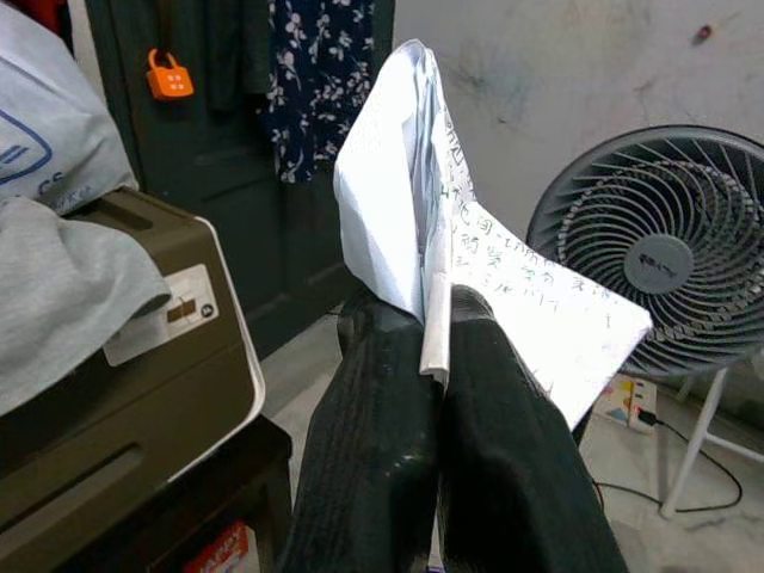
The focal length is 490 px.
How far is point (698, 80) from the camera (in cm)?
101.8
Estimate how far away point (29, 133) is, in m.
0.393
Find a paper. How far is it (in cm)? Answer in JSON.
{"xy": [420, 238], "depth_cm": 9.0}
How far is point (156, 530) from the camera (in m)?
0.459
